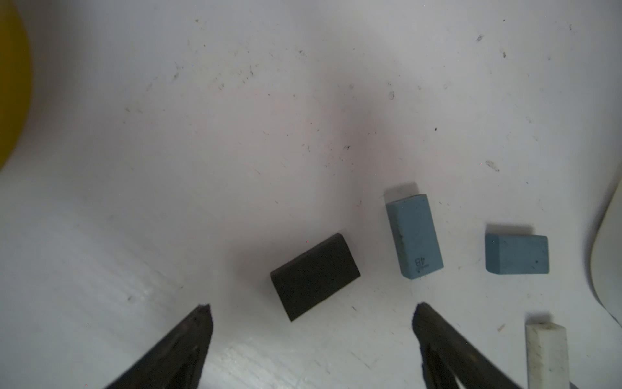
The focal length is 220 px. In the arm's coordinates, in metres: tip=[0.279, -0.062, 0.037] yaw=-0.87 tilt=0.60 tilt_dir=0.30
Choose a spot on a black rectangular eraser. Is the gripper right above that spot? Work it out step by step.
Black rectangular eraser: pixel (305, 281)
Spot straight below the gripper: (299, 295)
Error right in the picture ≈ 0.003 m
Error up in the picture ≈ 0.007 m
Picture right, in the arm's axes = (cos(yaw), sin(yaw)) = (cos(-0.87), sin(-0.87)) = (0.645, -0.764)
Picture up, in the arm's axes = (-sin(yaw), cos(yaw)) = (0.764, 0.645)
Move = error right · picture right + error up · picture up = 0.003 · (0.645, -0.764) + 0.007 · (0.764, 0.645) = (0.007, 0.002) m
New position = tip + move = (0.279, -0.062) + (0.007, 0.002) = (0.286, -0.060) m
Distance to move = √(0.007² + 0.002²) = 0.007 m
Lined up (within 0.02 m)? 0.007 < 0.02, so yes
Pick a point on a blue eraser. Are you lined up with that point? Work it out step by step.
Blue eraser: pixel (409, 212)
Spot straight below the gripper: (299, 295)
Error right in the picture ≈ 0.067 m
Error up in the picture ≈ 0.039 m
Picture right, in the arm's axes = (cos(yaw), sin(yaw)) = (cos(-0.87), sin(-0.87)) = (0.645, -0.764)
Picture up, in the arm's axes = (-sin(yaw), cos(yaw)) = (0.764, 0.645)
Move = error right · picture right + error up · picture up = 0.067 · (0.645, -0.764) + 0.039 · (0.764, 0.645) = (0.073, -0.026) m
New position = tip + move = (0.279, -0.062) + (0.073, -0.026) = (0.352, -0.088) m
Distance to move = √(0.073² + (-0.026)²) = 0.077 m
Lined up (within 0.02 m)? 0.077 ≥ 0.02, so no
